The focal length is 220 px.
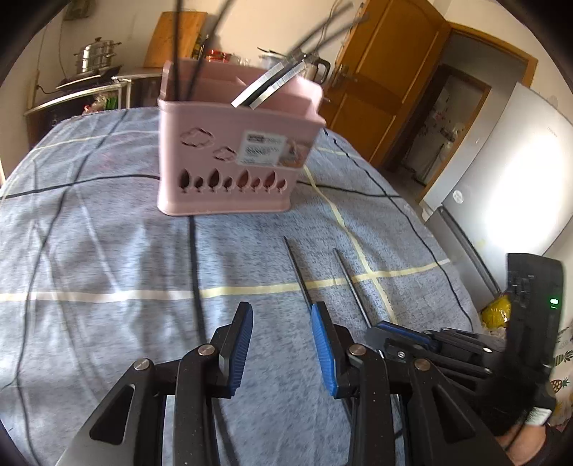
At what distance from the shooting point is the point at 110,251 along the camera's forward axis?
0.465ft

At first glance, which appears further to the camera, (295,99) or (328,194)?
(328,194)

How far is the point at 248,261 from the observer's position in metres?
0.186

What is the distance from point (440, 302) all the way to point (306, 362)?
0.703 ft

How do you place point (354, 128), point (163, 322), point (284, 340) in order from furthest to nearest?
point (354, 128) → point (284, 340) → point (163, 322)

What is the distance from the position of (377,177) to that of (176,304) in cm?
43.4

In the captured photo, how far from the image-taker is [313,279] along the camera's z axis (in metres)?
0.195

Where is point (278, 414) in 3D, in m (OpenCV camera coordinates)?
(-0.004, 0.106, 0.114)

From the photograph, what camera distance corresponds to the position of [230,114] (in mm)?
141

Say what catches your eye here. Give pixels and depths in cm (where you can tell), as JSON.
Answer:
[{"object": "counter", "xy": [90, 93]}, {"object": "pink utensil basket", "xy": [229, 151], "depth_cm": 16.9}, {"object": "wooden door", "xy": [380, 79], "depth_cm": 105.5}, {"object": "white fridge", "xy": [509, 186]}]

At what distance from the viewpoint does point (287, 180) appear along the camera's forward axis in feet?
0.725

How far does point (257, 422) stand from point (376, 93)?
1.734 meters

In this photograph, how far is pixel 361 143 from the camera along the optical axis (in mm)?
1504

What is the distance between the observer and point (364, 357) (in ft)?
0.231

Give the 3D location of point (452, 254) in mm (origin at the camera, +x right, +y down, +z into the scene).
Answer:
(715, 14, 737)

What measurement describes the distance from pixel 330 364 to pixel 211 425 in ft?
0.152

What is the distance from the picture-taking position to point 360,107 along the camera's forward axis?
1230 mm

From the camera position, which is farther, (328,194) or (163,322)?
(328,194)
